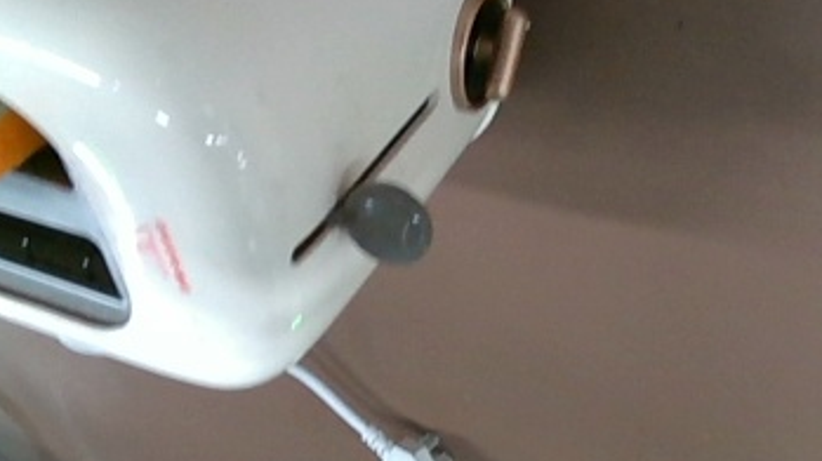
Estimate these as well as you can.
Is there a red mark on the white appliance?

Yes, there is a red mark on its glossy surface.

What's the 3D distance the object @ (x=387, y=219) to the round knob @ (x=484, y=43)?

about 0.09 m

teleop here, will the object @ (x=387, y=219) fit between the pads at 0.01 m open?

no

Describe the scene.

A white toaster with rounded, glossy sides sits on a brown surface. Its end has a grey lever in a dark slot and a copper-coloured dial, and something orange shows at its top opening. A white cord with a plug lies beside it.

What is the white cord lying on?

The brown surface

